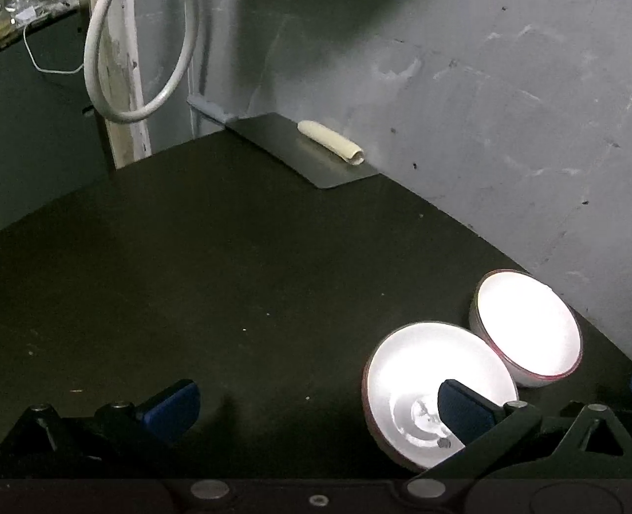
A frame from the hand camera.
[request] Which is more close to camera, pixel (108, 382) or pixel (40, 127)?
[reply] pixel (108, 382)
[request] Give the pixel coordinates of the cream tube. (Use "absent" if it's out of view.)
[reply] (332, 143)
